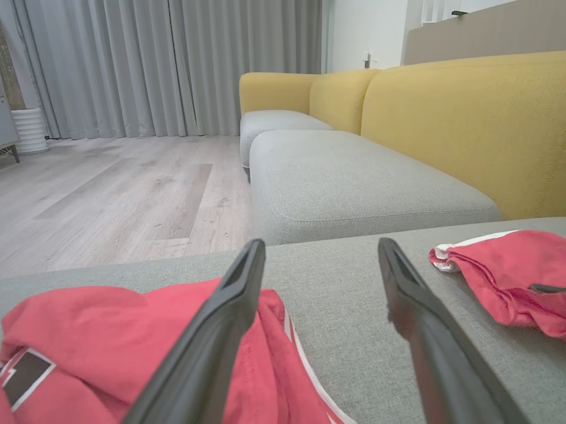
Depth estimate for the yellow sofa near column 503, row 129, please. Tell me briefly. Estimated at 0.7 m.
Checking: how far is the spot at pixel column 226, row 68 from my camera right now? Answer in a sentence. It's 3.2 m away.
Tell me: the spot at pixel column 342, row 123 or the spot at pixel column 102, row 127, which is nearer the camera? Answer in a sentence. It's the spot at pixel column 342, row 123.
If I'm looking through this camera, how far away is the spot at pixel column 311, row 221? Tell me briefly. Roughly 0.6 m from the viewpoint.
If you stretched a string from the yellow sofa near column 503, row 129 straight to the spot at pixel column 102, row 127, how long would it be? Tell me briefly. Close to 3.6 m.
